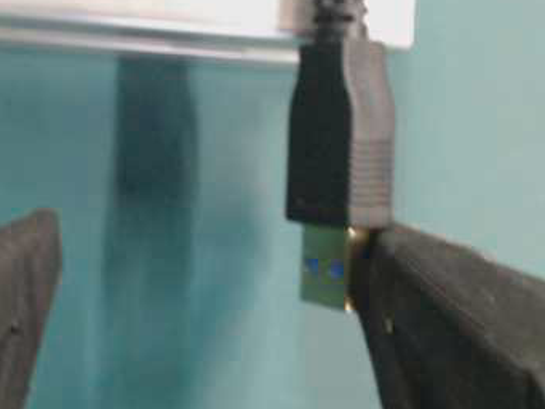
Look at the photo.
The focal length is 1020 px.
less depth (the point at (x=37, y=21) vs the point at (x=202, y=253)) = point at (x=37, y=21)
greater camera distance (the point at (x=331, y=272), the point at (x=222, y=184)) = point at (x=222, y=184)
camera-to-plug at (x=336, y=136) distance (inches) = 6.0
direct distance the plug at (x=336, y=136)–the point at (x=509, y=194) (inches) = 2.1
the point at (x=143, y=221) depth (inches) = 6.9
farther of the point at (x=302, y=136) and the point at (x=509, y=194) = point at (x=509, y=194)
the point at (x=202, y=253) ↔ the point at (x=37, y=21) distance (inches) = 2.0
